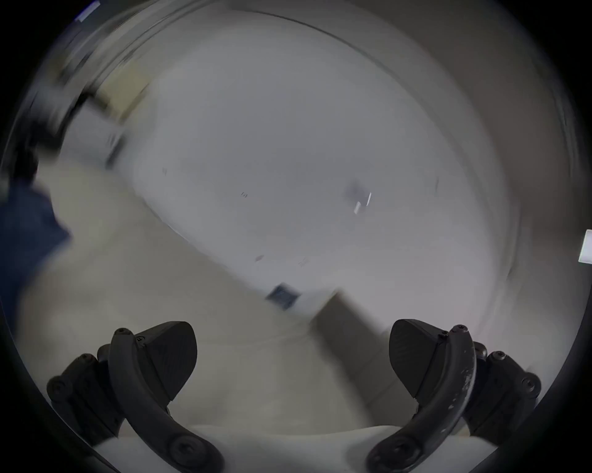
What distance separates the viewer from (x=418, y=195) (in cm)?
138.7

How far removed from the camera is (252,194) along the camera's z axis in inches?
44.84

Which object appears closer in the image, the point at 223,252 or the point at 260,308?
the point at 260,308

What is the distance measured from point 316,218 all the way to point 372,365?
3.152ft

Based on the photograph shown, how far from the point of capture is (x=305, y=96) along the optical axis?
1145 millimetres

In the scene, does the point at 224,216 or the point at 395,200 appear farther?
the point at 395,200

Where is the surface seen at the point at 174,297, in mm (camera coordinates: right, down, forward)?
(-392, 197, 455)

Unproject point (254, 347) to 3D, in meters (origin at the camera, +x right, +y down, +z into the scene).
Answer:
(-0.150, 0.395, 0.536)

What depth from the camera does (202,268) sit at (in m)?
0.812

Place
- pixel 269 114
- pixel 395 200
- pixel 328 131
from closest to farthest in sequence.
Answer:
1. pixel 269 114
2. pixel 328 131
3. pixel 395 200

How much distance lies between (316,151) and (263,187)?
487 mm

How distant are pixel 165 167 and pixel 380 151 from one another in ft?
5.707

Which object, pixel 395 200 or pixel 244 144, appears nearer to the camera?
pixel 244 144

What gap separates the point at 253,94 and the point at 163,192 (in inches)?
40.66

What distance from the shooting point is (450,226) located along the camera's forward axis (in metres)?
1.511

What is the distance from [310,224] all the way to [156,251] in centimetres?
94.6

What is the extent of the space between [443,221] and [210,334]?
2192mm

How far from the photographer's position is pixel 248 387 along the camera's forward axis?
34.5 cm

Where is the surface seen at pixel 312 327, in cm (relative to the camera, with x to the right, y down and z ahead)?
(11.3, 62.1, 109.1)

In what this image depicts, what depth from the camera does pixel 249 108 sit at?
1.088m

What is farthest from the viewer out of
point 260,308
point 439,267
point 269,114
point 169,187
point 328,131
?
point 439,267

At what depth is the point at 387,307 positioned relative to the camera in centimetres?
139.6

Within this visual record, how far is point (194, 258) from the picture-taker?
82.4cm
